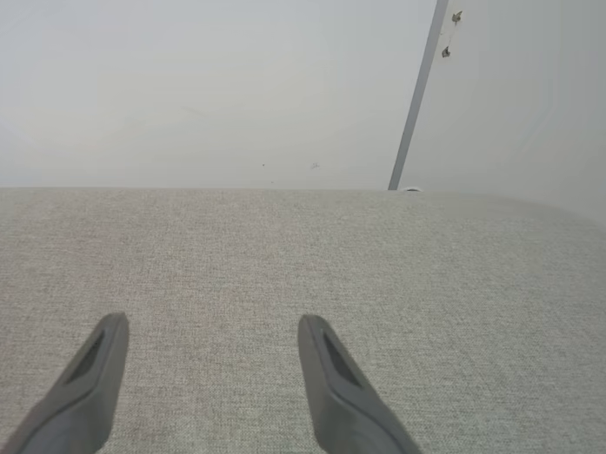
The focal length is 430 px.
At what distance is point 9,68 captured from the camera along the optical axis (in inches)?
16.73

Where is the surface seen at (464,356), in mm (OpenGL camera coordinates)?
(75, -62, -222)

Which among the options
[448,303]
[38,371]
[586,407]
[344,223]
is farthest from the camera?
[344,223]

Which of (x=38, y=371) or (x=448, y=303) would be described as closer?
(x=38, y=371)

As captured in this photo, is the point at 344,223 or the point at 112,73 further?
the point at 112,73

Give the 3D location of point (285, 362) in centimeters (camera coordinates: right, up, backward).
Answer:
(-0.8, -6.1, -19.6)

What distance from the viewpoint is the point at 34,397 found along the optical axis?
0.509ft

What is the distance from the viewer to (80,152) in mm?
487

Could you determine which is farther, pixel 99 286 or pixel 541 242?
pixel 541 242

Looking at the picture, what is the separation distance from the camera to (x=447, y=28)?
0.572 metres

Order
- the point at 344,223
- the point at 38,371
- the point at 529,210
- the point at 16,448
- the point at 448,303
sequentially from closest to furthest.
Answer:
1. the point at 16,448
2. the point at 38,371
3. the point at 448,303
4. the point at 344,223
5. the point at 529,210

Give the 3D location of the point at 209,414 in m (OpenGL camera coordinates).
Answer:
(-0.037, -0.075, -0.166)

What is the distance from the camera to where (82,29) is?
1.397ft

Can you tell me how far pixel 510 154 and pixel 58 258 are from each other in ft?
2.049

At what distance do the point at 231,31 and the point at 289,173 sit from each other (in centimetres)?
17.8

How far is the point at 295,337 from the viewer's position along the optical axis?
209mm

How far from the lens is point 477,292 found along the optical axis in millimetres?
271

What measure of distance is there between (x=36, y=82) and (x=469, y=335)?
0.479 m

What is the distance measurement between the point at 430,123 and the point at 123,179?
410 mm

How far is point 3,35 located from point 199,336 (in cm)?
42.6

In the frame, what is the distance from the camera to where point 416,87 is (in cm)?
53.7

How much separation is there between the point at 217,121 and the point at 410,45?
22.4 centimetres

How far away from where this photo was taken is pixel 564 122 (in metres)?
0.666
